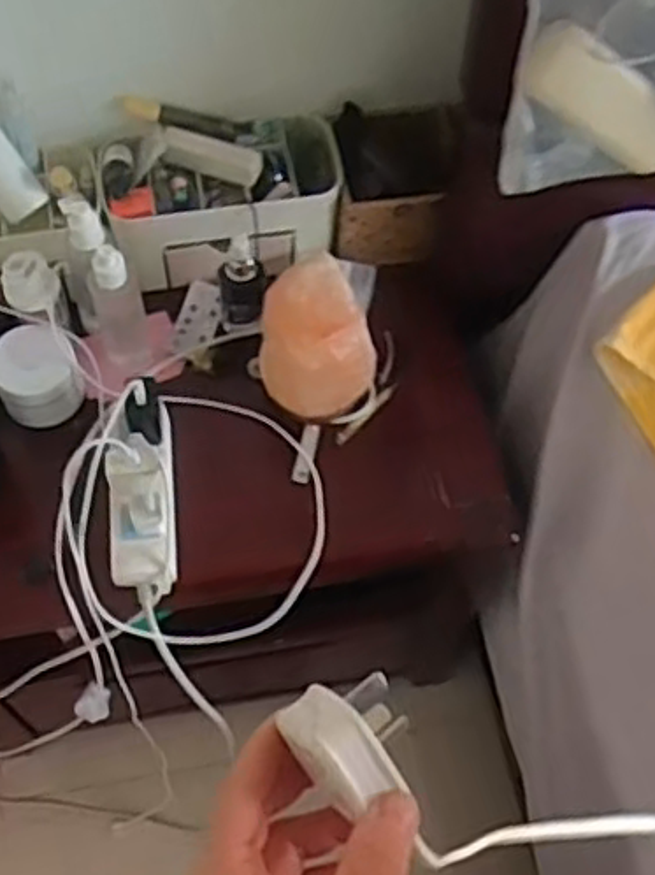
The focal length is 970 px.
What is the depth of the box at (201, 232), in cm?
96.8
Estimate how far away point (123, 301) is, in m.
0.884
